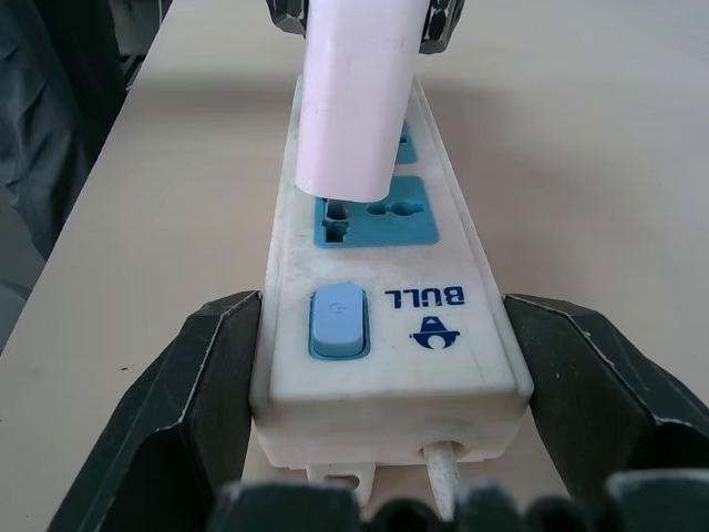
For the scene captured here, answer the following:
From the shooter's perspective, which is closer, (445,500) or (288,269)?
(445,500)

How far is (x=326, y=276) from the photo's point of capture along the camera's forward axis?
10.1cm

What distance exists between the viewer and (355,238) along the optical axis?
4.32 inches

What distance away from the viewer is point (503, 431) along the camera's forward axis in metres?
0.088

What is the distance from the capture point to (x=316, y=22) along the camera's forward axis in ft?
0.263

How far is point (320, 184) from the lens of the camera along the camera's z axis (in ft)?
0.330

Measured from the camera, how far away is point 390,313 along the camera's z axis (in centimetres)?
9.3

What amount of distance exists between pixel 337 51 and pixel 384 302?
51mm

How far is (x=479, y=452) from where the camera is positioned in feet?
0.305

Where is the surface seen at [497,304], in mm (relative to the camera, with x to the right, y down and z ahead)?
(33, 9, 96)

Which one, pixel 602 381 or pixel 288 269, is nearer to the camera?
pixel 602 381

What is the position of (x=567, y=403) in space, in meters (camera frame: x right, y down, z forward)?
(0.038, 0.024, 0.074)

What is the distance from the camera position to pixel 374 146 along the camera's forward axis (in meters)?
0.095

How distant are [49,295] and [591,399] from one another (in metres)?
0.162

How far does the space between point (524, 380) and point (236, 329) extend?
55 millimetres

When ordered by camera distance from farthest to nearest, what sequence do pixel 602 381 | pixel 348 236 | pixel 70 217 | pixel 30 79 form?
1. pixel 30 79
2. pixel 70 217
3. pixel 348 236
4. pixel 602 381

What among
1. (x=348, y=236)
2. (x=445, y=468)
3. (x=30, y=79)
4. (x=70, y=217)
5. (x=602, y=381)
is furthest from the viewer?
(x=30, y=79)

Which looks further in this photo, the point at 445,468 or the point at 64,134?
the point at 64,134

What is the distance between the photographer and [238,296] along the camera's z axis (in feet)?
0.303

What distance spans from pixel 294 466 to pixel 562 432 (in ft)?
0.180

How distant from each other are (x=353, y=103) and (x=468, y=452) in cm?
7.6

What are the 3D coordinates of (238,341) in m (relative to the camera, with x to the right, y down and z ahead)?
(-0.020, 0.014, 0.080)

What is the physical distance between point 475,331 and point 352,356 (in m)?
0.026
